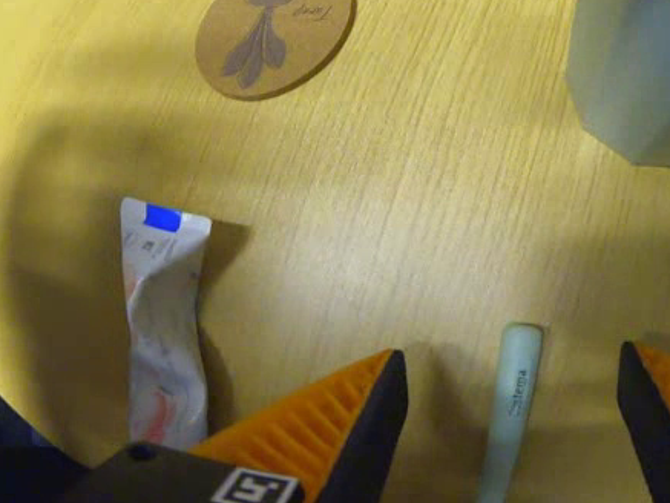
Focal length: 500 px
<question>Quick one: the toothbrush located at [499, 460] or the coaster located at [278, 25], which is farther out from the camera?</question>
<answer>the coaster</answer>
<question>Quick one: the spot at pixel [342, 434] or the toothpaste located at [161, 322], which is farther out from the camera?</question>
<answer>the toothpaste located at [161, 322]</answer>
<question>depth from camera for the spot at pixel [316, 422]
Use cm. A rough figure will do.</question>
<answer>roughly 12cm</answer>
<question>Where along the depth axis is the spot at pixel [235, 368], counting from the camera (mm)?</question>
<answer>roughly 211mm</answer>
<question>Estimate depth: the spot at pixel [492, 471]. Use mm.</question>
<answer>roughly 163mm</answer>
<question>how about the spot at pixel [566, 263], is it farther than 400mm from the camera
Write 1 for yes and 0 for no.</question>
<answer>0</answer>
